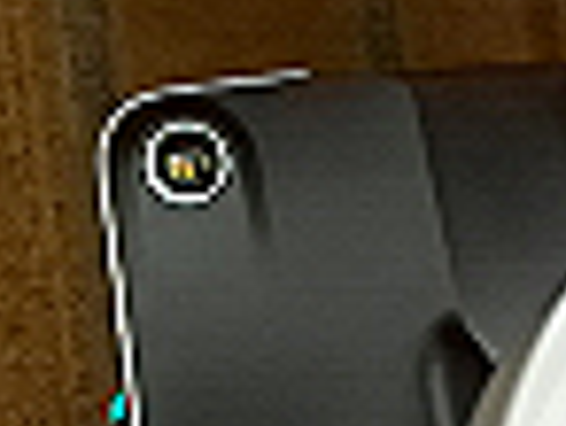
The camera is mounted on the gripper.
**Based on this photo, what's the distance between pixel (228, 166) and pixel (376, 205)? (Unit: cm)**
10.5

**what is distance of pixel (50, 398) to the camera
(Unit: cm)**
69.5

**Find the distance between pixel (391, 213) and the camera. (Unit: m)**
0.488

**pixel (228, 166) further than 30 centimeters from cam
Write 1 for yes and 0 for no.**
1

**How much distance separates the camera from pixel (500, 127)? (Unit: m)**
0.562

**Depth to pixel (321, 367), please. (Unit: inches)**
18.0

